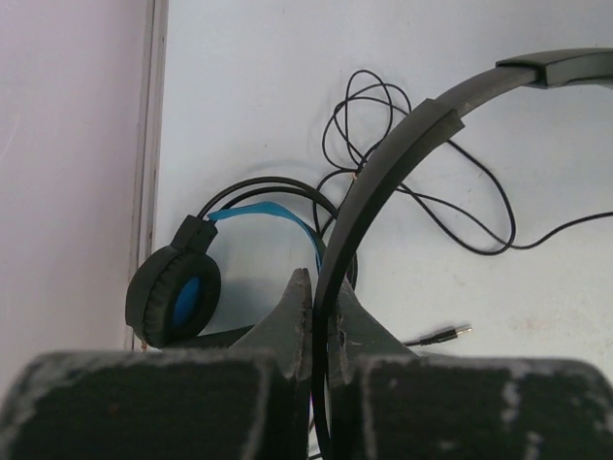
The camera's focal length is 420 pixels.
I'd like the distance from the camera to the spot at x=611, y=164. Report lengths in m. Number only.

0.349

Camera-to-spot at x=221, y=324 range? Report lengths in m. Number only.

0.453

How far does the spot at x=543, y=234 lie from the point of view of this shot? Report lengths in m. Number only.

0.360

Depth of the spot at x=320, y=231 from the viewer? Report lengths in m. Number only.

0.431

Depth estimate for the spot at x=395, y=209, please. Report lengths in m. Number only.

0.409

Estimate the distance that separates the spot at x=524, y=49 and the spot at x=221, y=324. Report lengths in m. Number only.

0.414

